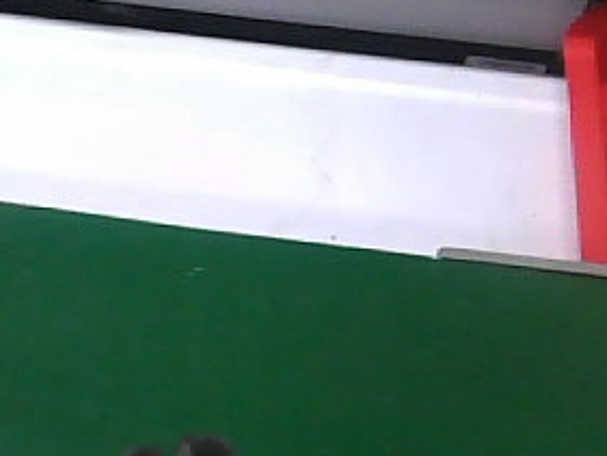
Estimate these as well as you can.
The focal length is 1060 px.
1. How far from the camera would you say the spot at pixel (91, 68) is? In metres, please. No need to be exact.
Around 0.52 metres.
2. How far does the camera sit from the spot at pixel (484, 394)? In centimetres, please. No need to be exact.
Around 35 centimetres.
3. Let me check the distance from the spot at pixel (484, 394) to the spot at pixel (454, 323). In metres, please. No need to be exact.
Around 0.03 metres.
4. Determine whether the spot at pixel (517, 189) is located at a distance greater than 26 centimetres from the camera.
Yes.
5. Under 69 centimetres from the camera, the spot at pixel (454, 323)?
Yes.
